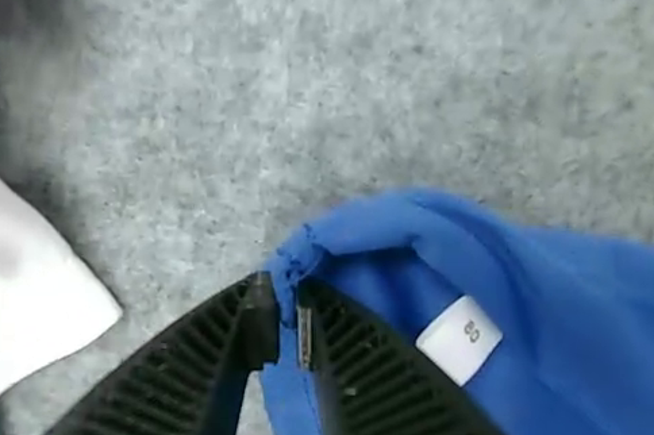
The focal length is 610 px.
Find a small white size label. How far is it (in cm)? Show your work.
Position in the image: (462, 338)
Endpoints: (439, 316), (484, 362)
Size in the image = √((484 − 439)² + (362 − 316)²) = 64 px
Physical size ≈ 1.4 cm
Distance from the camera = focal length × physical size / size in the image = 610 × 1.4 / 64 = 13.3 cm
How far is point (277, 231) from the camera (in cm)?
13.6
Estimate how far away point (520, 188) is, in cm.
13.4
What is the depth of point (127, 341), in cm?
14.1
